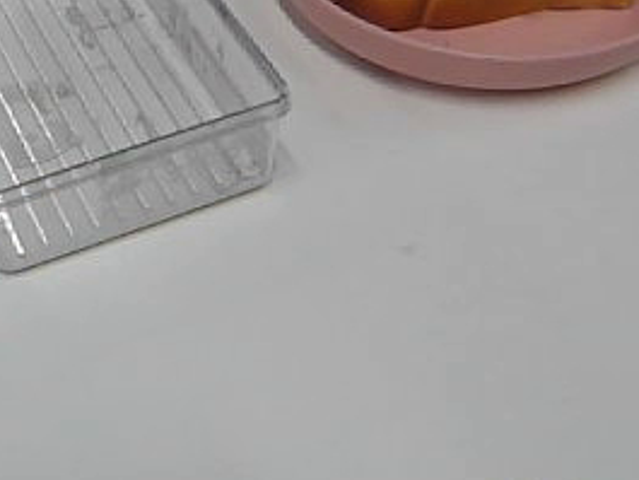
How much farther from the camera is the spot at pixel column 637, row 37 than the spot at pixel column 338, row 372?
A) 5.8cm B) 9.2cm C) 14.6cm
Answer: B
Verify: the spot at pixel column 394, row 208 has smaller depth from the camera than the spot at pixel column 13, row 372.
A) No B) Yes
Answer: A
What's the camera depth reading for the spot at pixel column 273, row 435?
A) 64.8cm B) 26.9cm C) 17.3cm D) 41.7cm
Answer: D
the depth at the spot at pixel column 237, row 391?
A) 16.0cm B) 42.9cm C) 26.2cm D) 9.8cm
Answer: B
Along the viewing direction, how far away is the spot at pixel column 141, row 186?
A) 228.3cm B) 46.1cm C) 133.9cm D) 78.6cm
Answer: B
